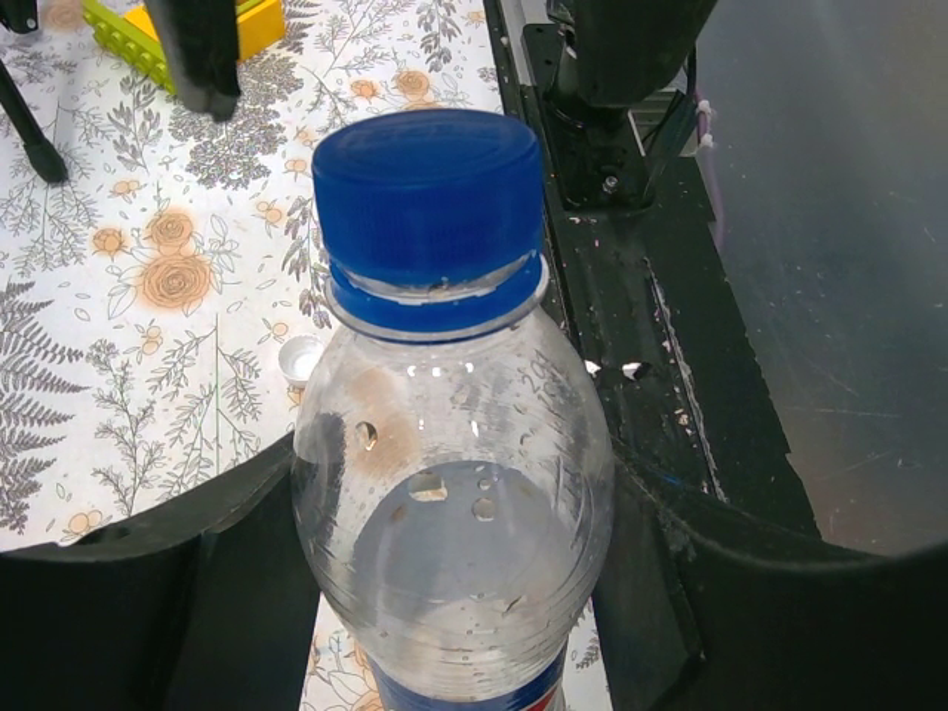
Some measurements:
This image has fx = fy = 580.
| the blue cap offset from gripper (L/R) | 0.002 meters to the left |
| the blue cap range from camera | 0.065 meters |
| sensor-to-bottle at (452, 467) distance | 0.086 meters |
